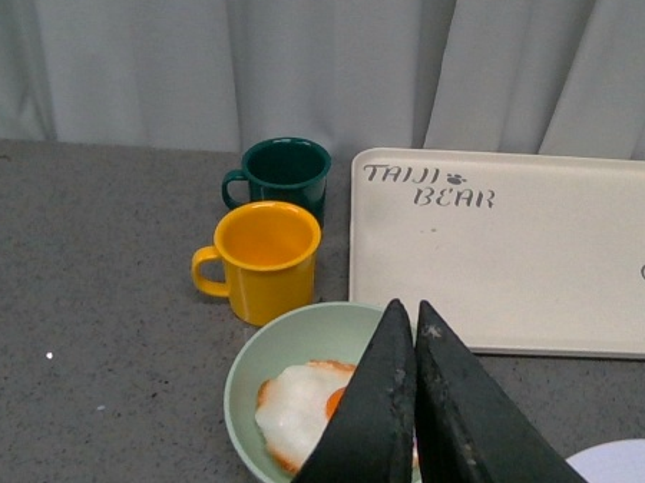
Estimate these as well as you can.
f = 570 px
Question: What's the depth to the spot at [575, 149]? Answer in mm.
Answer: 610 millimeters

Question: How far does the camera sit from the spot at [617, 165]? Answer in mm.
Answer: 615 millimeters

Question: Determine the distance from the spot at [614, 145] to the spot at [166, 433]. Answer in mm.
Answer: 525 millimeters

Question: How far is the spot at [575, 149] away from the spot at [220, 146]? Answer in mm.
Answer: 393 millimeters

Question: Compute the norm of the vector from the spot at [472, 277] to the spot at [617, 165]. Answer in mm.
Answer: 263 millimeters

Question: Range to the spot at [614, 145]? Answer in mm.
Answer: 601 millimeters

